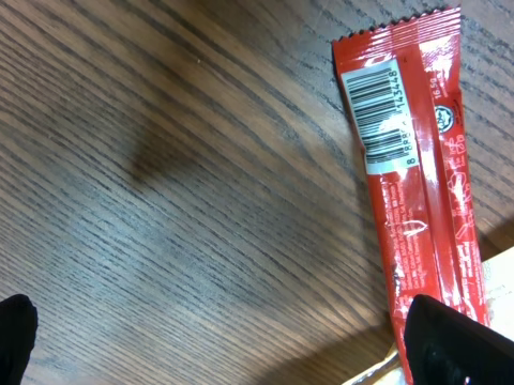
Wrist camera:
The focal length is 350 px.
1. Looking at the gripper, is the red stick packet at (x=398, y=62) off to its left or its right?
right
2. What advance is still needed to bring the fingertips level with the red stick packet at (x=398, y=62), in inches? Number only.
1.5
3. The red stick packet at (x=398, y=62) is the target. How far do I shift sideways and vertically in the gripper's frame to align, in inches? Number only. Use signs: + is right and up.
2.2, 2.4
